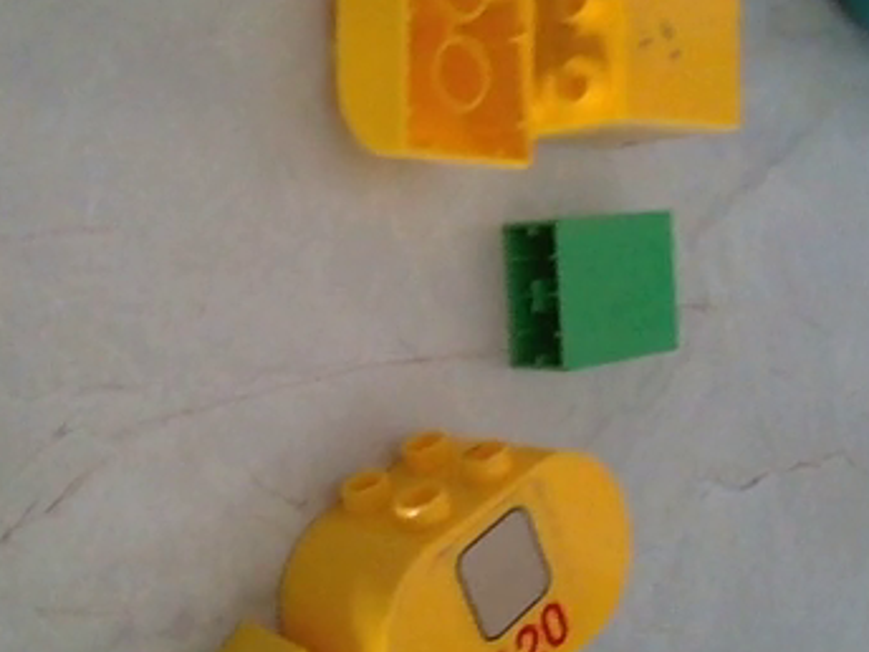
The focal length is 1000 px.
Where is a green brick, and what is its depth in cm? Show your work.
Location: (587, 279)
Edge pixels: (587, 218), (595, 365)
Size in the image = √((595 − 587)² + (365 − 218)²) = 147 px
Real size ≈ 3.0 cm
Distance = focal length × real size ÷ size in the image = 1000 × 3.0 ÷ 147 = 20.4 cm
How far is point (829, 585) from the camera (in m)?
0.29
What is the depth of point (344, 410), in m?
0.19
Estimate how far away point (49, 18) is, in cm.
15.5
